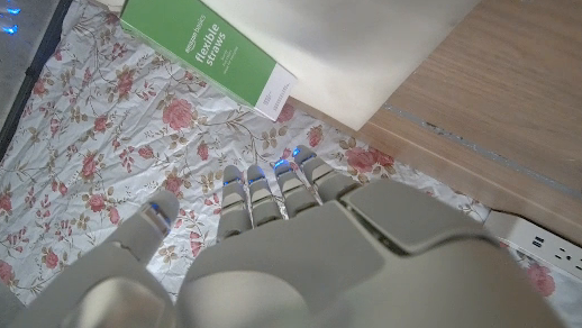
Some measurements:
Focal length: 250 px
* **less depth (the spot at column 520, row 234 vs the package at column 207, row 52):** The package at column 207, row 52.
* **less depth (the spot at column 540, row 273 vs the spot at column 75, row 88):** The spot at column 540, row 273.
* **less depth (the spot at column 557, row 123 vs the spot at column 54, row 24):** The spot at column 557, row 123.
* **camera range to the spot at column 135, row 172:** 611 mm.
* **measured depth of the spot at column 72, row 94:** 676 mm.
